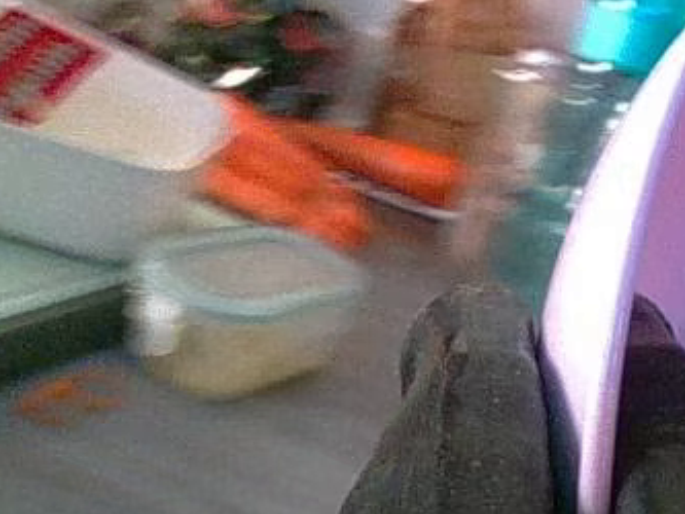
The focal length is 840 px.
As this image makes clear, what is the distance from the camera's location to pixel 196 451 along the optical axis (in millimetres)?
309

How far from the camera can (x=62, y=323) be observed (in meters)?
0.33

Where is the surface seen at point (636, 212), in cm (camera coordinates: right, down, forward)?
(2.3, -0.4, 6.5)

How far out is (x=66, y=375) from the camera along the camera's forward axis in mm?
331

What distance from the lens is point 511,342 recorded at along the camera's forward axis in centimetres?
7.5

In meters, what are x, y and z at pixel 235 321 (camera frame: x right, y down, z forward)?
(-0.038, 0.024, 0.316)

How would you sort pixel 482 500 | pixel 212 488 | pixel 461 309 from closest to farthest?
pixel 482 500, pixel 461 309, pixel 212 488

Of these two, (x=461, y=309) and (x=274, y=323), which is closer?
(x=461, y=309)

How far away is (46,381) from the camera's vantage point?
1.062 ft

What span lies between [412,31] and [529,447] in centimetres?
64.2

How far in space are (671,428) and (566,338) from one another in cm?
1.2

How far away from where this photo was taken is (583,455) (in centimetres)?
6.1

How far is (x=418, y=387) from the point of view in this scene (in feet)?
0.23

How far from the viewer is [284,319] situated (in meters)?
0.33

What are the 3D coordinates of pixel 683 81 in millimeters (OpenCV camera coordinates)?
(28, -14, 66)

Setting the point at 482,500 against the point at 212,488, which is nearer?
the point at 482,500

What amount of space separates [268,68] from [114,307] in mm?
354

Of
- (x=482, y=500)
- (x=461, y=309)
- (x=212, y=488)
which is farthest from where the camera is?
(x=212, y=488)

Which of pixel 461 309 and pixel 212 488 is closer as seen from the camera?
pixel 461 309

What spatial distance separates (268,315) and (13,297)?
0.10 metres

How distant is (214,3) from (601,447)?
65.4 cm

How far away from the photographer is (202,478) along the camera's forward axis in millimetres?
296
